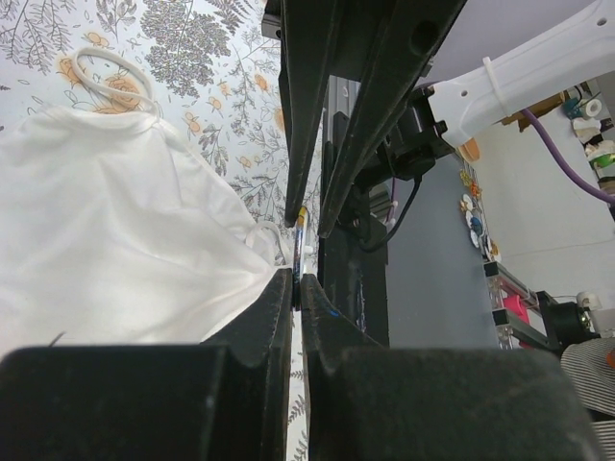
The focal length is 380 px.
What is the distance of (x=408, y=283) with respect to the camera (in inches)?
21.91

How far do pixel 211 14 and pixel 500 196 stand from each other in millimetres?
2326

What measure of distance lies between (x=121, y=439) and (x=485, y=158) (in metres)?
2.77

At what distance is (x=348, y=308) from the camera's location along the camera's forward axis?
436 mm

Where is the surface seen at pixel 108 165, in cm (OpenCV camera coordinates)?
(-14.5, -5.2, 28.2)

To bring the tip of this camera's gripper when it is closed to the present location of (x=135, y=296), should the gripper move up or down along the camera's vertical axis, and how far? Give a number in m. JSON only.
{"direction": "down", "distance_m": 0.023}

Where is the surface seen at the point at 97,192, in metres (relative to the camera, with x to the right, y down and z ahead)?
(-0.147, -0.030, 0.271)

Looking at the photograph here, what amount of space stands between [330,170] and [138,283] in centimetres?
32.0

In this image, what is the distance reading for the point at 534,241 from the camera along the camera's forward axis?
2134mm

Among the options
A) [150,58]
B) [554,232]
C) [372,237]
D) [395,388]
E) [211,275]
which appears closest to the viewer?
[395,388]

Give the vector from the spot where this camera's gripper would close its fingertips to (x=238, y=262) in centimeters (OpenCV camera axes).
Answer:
(-4.5, 0.4, 13.6)

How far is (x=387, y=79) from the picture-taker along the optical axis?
0.12m

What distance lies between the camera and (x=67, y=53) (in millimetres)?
294

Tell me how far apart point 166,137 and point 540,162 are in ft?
8.12

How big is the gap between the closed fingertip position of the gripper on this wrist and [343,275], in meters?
0.31

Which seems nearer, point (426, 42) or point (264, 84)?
point (426, 42)

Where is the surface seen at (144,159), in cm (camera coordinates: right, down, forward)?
(-12.1, -5.8, 29.1)

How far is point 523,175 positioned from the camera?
2.27 metres

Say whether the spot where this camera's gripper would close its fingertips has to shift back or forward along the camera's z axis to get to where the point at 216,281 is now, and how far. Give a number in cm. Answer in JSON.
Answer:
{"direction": "forward", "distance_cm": 12.4}

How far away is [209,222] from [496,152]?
2583 mm

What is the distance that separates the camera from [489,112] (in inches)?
15.44

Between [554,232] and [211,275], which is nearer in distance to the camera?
[211,275]

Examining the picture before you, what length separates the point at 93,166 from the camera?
27.5 centimetres

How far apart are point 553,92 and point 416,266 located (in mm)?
302

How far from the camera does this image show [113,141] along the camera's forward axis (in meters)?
0.29

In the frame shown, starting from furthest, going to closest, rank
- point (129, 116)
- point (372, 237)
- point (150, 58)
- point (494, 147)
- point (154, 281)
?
point (494, 147), point (372, 237), point (150, 58), point (129, 116), point (154, 281)
